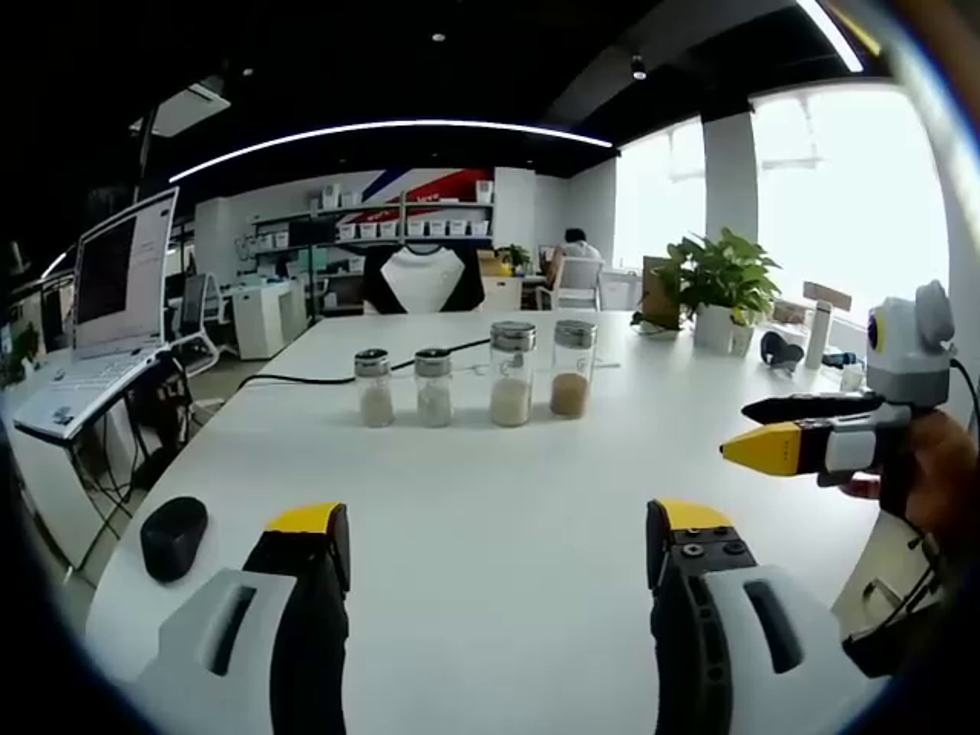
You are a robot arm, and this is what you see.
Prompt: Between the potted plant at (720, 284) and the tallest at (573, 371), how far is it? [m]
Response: 0.663 metres

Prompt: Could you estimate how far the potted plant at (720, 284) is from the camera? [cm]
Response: 73.5 centimetres

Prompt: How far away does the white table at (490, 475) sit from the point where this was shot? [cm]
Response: 31.2 centimetres

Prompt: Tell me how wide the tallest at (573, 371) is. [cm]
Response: 5.3 centimetres

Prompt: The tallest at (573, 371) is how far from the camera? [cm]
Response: 41.0 centimetres

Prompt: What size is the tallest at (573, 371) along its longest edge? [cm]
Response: 13.4 centimetres

